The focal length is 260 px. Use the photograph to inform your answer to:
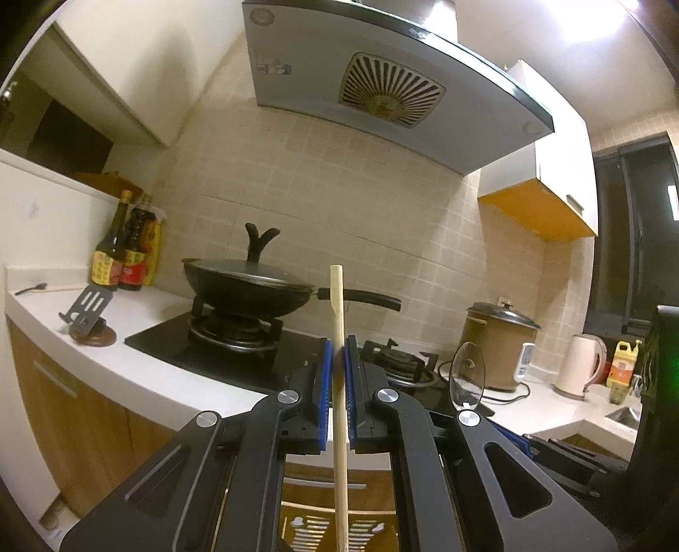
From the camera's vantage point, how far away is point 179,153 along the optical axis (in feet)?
2.479

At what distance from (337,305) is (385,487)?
1.194 ft

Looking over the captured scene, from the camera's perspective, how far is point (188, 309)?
2.139 feet

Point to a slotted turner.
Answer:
(91,306)

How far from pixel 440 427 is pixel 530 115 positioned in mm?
808

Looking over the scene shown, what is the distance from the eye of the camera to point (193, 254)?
790 millimetres

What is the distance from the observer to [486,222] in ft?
3.208

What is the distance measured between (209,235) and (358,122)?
0.666m

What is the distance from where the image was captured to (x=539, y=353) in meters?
0.958

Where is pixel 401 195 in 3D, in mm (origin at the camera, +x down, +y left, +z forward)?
(-319, -230, 908)

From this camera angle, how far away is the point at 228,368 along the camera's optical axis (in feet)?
1.279

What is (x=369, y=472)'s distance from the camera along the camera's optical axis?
0.299 metres

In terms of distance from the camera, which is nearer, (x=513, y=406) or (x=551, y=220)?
(x=513, y=406)

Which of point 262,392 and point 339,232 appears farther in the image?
point 339,232

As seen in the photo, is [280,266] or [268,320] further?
[280,266]

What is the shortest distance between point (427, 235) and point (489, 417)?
2.241 feet

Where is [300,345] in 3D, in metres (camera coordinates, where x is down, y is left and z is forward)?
(0.164, 0.101, 0.655)

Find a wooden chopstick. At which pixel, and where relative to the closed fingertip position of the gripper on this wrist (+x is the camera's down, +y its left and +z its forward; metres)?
[338, 314], offset (-0.017, 0.000, 0.009)

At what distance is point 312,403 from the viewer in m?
0.079
